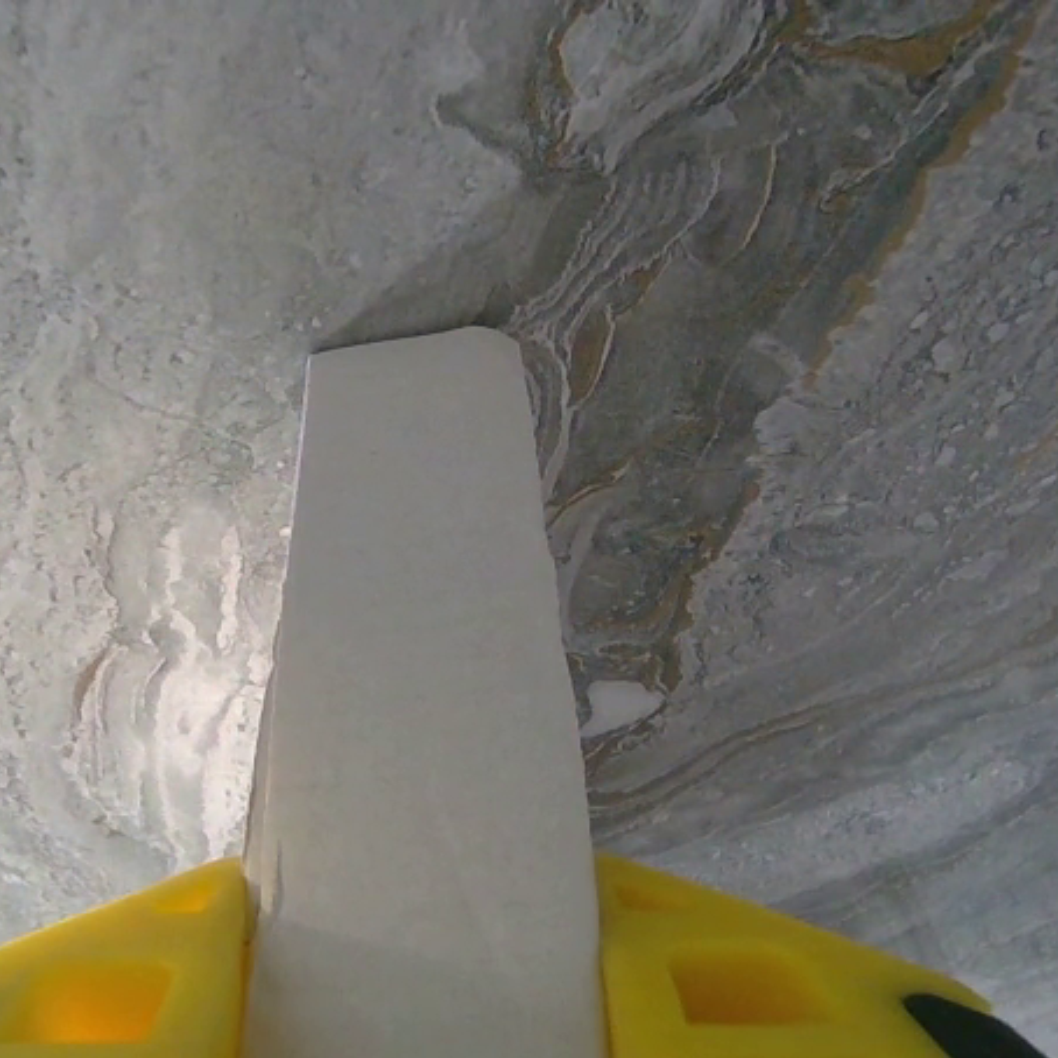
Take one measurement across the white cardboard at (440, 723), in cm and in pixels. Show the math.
Actual size ≈ 2.9 cm
Edges: (266, 723), (574, 723)
Size in the image = 574 - 266 = 308 px
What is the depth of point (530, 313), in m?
0.13
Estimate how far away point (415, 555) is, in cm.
10.1
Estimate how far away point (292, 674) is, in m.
0.09
